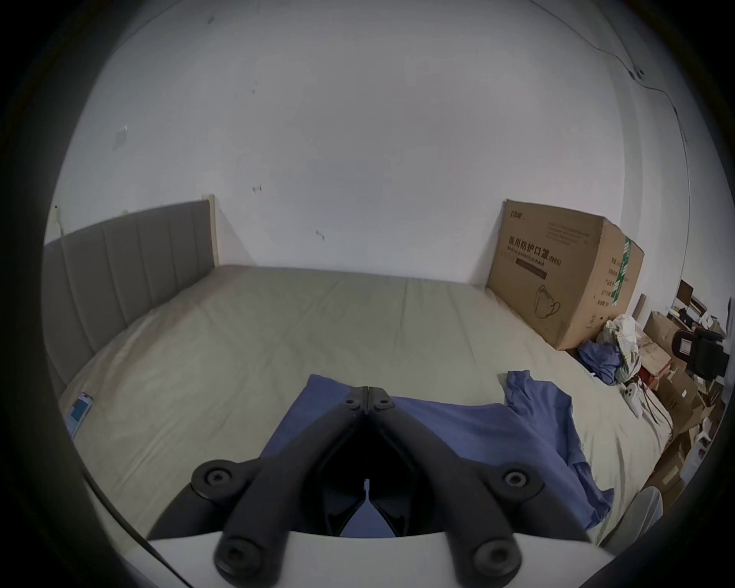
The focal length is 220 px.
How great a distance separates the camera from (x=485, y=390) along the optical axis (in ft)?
1.38

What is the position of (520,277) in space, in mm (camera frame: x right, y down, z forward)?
(701, -79, 842)

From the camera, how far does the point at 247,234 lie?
980mm

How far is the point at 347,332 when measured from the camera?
1.936ft

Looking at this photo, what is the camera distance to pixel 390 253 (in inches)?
41.53

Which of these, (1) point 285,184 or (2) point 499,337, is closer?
(2) point 499,337

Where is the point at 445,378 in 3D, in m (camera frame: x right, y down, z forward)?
(0.178, 0.192, 0.455)

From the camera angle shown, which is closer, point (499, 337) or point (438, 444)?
point (438, 444)

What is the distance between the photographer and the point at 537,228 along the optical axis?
0.72 metres

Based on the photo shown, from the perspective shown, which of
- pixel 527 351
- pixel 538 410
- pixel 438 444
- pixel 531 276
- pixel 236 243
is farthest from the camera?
pixel 236 243

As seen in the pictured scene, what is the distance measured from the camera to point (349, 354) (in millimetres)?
504

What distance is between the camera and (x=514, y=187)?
907 mm

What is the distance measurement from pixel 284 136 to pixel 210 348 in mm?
947

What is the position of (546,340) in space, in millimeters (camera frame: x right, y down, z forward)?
(684, 175, 640)

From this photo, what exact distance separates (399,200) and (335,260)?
0.42 meters

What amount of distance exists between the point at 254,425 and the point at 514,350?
707mm

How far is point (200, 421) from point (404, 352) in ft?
1.57

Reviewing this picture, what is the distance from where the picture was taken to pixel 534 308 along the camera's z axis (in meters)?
0.73

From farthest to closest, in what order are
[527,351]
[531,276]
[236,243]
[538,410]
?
[236,243] → [531,276] → [527,351] → [538,410]

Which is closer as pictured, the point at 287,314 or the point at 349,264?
the point at 287,314

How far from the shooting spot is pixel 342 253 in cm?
104.7

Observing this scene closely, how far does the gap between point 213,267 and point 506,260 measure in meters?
1.52

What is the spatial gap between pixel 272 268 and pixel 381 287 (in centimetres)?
54.5
